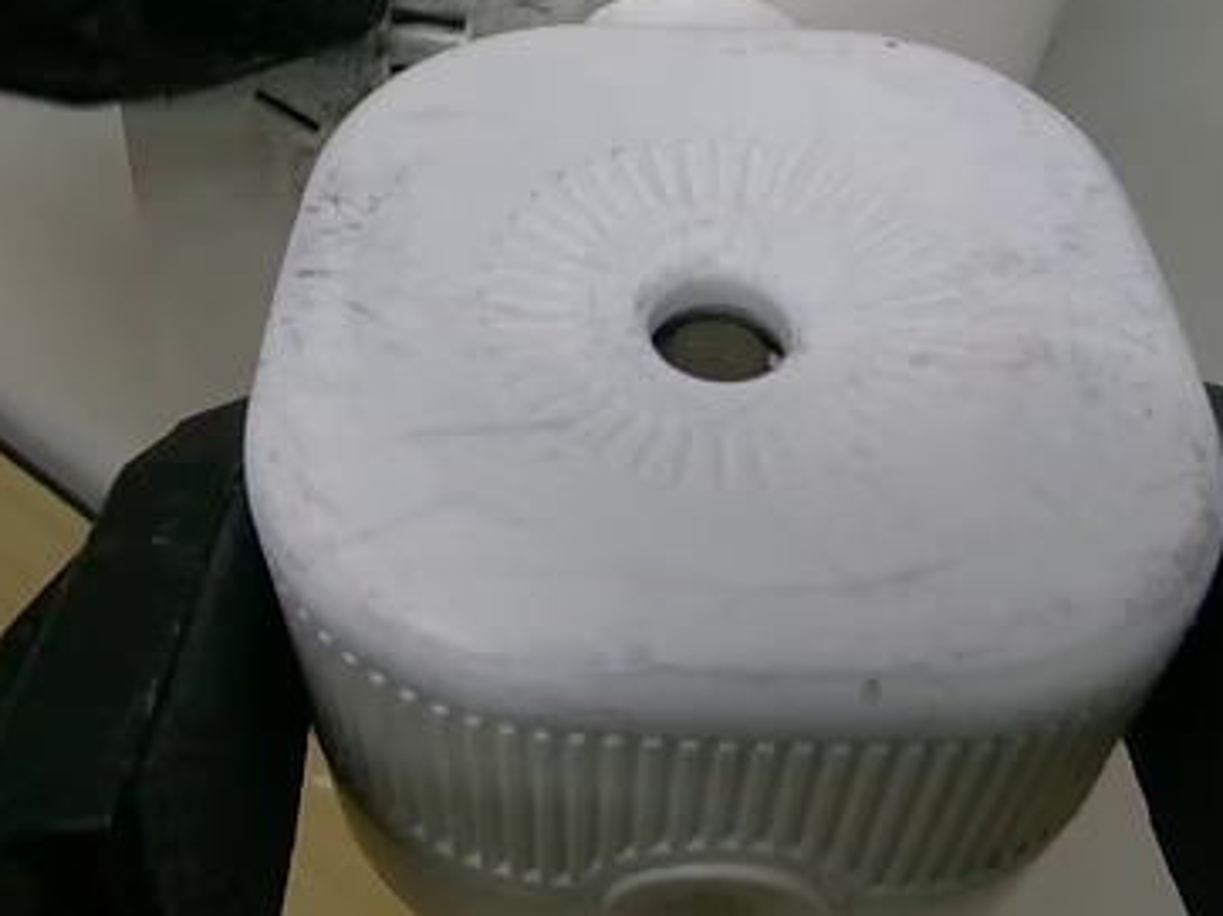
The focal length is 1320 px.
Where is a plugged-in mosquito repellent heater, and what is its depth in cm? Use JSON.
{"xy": [738, 461], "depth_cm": 7.2}
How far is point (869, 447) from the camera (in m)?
0.07
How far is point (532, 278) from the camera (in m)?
0.08
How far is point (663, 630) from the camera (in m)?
0.06
